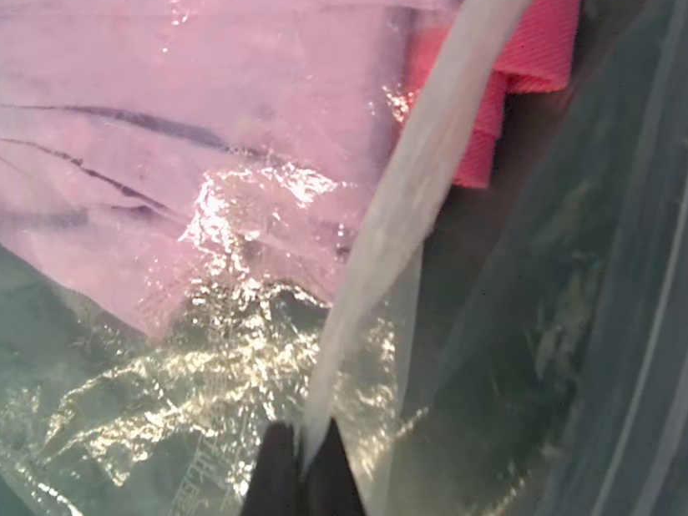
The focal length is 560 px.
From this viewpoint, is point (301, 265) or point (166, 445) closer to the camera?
point (301, 265)

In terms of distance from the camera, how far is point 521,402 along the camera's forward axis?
0.147m

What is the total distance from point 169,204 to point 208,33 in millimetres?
44

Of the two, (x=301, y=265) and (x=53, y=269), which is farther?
(x=53, y=269)

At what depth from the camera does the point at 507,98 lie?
0.141m

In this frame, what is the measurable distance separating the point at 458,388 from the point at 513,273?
0.098 ft

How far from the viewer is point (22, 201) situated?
0.177m

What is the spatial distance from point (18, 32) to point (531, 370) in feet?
0.611

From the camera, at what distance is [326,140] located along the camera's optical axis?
128 mm

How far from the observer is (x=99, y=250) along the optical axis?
161 mm

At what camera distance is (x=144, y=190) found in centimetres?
14.8

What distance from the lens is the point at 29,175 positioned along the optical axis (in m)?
0.174

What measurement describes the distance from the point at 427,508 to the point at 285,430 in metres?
0.078

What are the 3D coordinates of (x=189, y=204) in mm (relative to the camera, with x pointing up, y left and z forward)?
(14, 40, 143)

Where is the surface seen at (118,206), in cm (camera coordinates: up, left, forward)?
(1.4, 6.5, 15.6)

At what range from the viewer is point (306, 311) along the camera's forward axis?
147 mm

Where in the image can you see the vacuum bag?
[648, 189]

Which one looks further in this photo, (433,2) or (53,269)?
(53,269)
